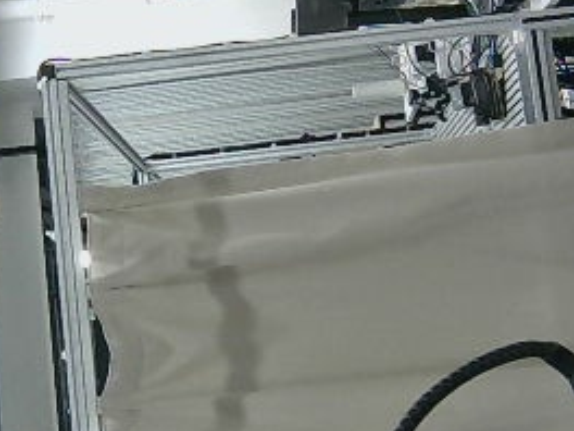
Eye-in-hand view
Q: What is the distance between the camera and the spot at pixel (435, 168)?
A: 191 cm
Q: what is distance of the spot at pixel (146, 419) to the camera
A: 188 cm
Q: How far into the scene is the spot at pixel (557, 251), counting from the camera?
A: 189 cm
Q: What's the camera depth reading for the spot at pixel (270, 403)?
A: 189 cm
